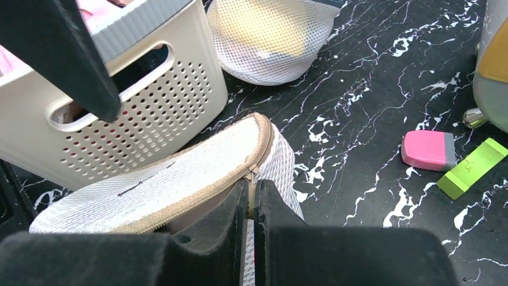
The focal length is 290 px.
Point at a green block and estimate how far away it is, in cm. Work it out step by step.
Location: (457, 180)
Edges: (444, 191), (498, 144)
Span in the image = √((498 − 444)² + (191 − 144)²) = 72 px
True span ≈ 7.8 cm
Distance = focal length × true span ÷ span in the image = 290 × 7.8 ÷ 72 = 31.4 cm
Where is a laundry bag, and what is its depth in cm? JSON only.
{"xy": [271, 24], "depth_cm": 34.9}
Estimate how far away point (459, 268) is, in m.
0.031
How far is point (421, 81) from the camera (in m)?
0.394
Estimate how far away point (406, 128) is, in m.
0.361
